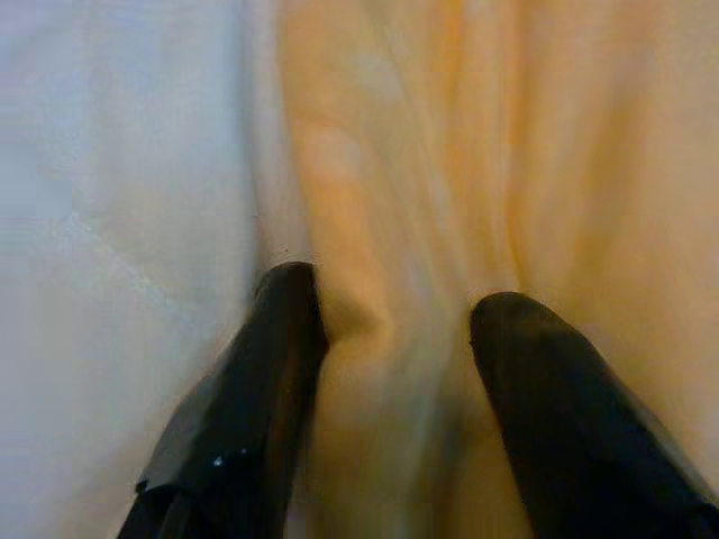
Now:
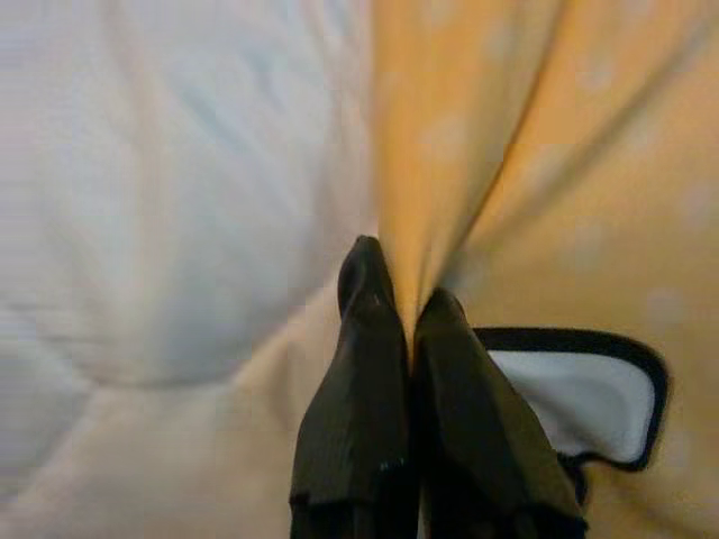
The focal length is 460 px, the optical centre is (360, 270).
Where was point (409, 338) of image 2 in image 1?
moved
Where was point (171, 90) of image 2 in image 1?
out of view
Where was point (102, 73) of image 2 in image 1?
out of view
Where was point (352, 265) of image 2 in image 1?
on the gripper
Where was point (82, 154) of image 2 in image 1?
out of view
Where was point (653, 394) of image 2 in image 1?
out of view
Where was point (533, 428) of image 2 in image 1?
on the gripper
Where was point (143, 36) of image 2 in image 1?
out of view
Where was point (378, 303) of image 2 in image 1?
on the gripper
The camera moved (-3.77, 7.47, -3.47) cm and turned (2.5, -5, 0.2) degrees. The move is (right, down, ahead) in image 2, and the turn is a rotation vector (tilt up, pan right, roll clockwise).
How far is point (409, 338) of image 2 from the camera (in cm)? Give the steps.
Match in image 1: it moved, so can't triangulate
Depth ≈ 7.7 cm
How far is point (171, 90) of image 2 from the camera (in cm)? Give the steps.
Match in image 1: out of view, so can't triangulate
Depth ≈ 12.4 cm
